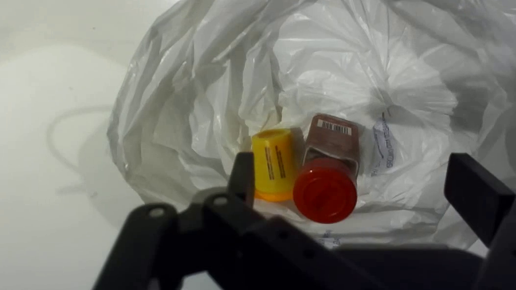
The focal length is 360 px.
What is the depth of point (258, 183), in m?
0.320
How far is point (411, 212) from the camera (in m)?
0.330
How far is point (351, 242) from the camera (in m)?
0.329
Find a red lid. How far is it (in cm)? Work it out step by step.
Pixel: (324, 188)
Opposite edges: (325, 157), (325, 223)
Size in pixels = 223 − 157 = 66 px
Actual size ≈ 4.5 cm
Depth = focal length × actual size / size in pixels = 360 × 4.5 / 66 = 24.5 cm
